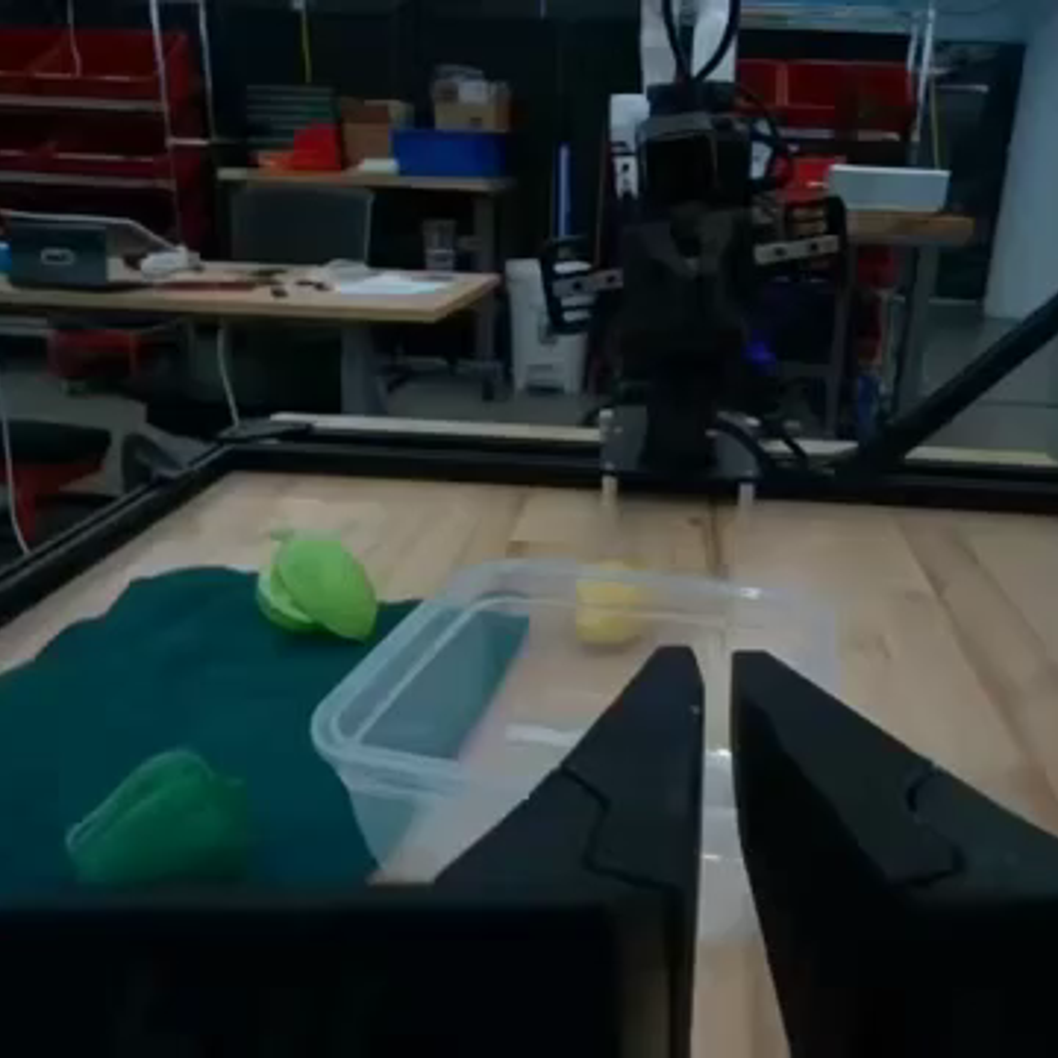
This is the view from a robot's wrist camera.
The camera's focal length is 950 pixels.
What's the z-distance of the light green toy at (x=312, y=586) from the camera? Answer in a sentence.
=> The range from the camera to the light green toy at (x=312, y=586) is 50.0 cm.
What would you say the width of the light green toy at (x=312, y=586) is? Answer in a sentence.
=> The estimated width of the light green toy at (x=312, y=586) is 6.1 cm.
